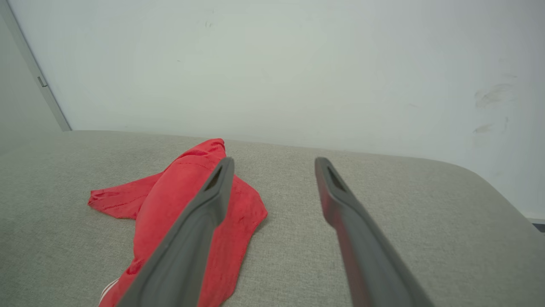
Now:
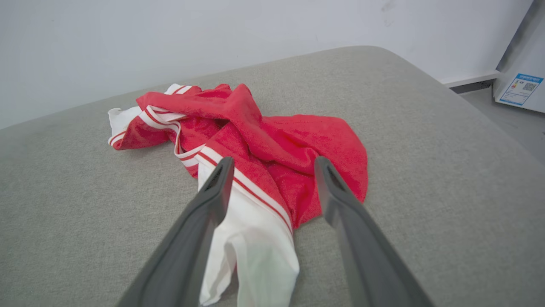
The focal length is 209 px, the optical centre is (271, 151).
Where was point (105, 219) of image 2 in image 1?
hidden
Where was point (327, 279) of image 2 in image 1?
out of view
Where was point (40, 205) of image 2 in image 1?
[125, 244]
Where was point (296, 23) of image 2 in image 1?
[385, 121]
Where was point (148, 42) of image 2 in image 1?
[247, 100]
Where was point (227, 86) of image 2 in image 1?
hidden
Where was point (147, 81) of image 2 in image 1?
[231, 129]
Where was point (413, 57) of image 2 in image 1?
[496, 182]
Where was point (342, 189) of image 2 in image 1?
on the gripper
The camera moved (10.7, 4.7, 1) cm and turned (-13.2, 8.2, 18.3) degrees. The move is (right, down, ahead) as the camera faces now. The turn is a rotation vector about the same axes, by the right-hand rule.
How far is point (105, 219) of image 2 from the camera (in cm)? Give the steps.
Same point in image 1: hidden, so can't triangulate
Depth ≈ 22.0 cm
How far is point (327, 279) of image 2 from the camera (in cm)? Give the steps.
Same point in image 1: out of view, so can't triangulate
Depth ≈ 16.5 cm
